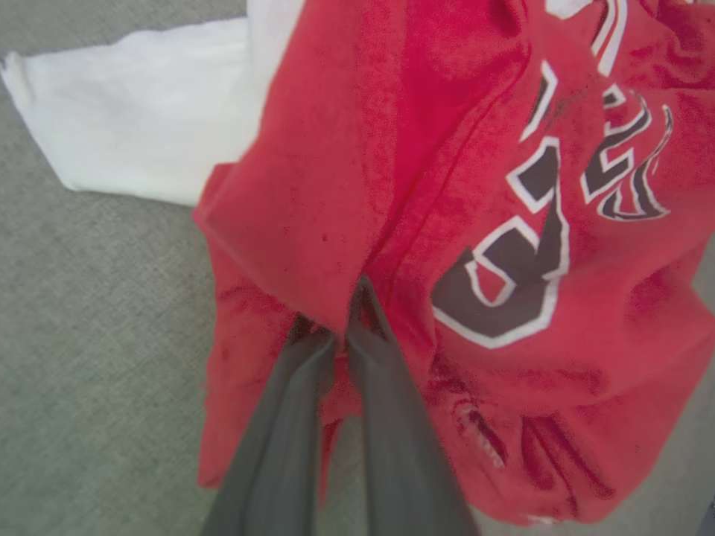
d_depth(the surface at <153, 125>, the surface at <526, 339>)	31 mm
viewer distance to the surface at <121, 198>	119 mm
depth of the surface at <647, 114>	156 mm
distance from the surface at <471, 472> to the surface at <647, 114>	169 mm
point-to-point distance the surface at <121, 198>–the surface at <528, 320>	131 mm
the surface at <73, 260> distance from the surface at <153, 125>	52 mm
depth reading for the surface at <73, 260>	112 mm
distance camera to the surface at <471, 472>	110 mm
